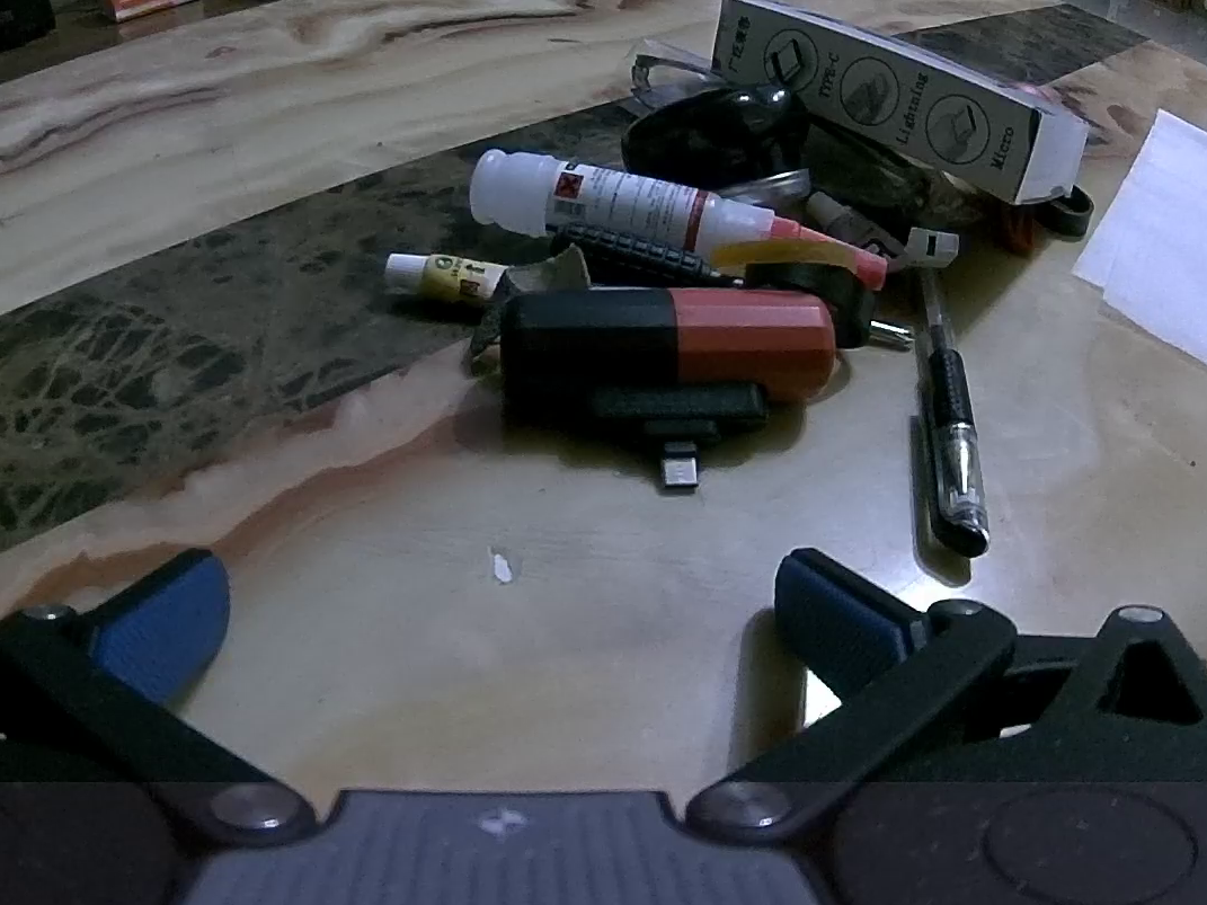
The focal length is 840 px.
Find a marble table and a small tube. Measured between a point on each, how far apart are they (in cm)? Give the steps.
Marble table: pixel (71, 170), depth ≈ 31.3 cm
Small tube: pixel (449, 280), depth ≈ 22.6 cm
Offset across the image ≈ 18.0 cm
Depth offset = 31.3 − 22.6 = 8.7 cm
Total distance = √(offset across the image² + depth offset²) = √(18.0² + 8.7²) = 20.0 cm
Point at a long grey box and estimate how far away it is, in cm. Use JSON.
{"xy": [894, 97], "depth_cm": 24.1}
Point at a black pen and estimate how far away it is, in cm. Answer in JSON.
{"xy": [947, 424], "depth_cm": 18.2}
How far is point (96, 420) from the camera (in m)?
0.20
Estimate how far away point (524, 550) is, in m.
0.17
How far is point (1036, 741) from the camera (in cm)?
5.8
